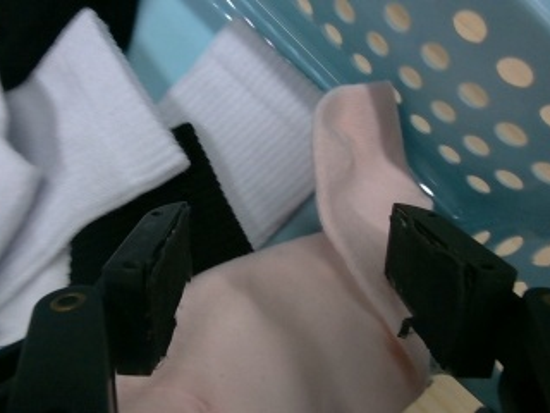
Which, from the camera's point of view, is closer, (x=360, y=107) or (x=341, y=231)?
(x=341, y=231)

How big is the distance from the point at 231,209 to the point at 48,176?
6.4 cm

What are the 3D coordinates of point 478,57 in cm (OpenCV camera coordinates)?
(5.0, -3.7, 9.4)

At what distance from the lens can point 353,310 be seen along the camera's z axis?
11.7 cm

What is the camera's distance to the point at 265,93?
146mm

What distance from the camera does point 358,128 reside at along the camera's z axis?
122mm

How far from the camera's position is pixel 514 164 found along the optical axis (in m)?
0.114

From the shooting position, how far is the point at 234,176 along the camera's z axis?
0.146m

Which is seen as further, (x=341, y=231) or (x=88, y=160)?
(x=88, y=160)

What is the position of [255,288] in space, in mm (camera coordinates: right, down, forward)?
(-7, 26, 121)

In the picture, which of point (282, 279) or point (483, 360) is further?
point (282, 279)

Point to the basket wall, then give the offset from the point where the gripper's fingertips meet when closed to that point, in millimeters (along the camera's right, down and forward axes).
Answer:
[494,110], offset (57, -34, -9)

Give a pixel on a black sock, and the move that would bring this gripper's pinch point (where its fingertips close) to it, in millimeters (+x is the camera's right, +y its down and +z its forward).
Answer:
(203,197), offset (-29, -12, 23)

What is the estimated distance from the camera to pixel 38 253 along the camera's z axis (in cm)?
12.8

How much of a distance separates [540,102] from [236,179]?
0.316ft

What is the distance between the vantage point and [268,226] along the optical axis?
5.82 inches

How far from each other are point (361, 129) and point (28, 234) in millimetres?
120

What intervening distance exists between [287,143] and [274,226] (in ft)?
0.108

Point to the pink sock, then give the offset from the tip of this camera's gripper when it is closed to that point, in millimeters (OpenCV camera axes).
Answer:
(296,327), offset (4, 30, 5)

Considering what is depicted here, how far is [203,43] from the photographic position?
0.151 m
